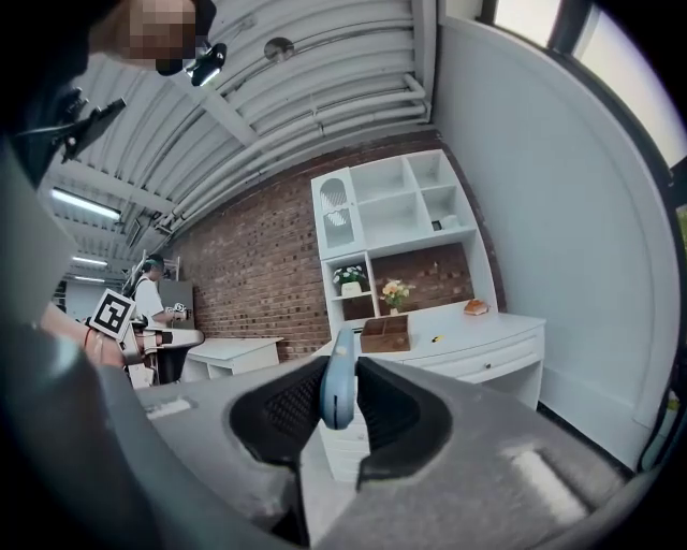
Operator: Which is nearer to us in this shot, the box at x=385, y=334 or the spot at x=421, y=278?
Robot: The box at x=385, y=334.
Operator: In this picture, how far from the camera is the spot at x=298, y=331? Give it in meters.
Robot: 1.35 metres.
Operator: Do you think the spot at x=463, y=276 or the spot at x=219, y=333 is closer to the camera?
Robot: The spot at x=463, y=276.
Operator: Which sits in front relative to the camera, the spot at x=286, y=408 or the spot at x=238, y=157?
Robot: The spot at x=286, y=408.
